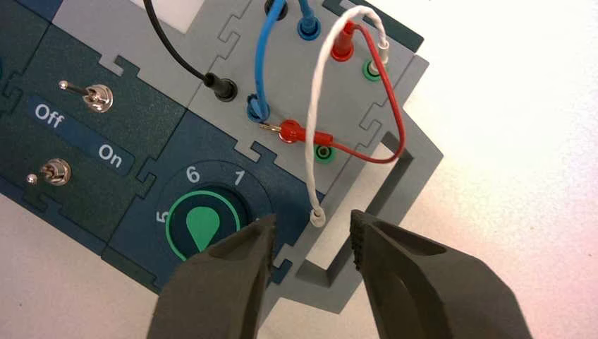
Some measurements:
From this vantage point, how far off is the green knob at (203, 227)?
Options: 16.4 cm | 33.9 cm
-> 16.4 cm
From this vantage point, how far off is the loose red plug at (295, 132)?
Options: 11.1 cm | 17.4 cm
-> 17.4 cm
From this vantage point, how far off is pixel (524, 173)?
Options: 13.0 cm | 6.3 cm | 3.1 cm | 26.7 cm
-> 26.7 cm
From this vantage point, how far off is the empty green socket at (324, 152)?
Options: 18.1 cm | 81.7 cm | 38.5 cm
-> 18.1 cm
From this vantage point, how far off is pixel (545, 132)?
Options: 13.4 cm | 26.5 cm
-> 26.5 cm
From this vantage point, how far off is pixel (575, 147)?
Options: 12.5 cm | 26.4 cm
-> 26.4 cm
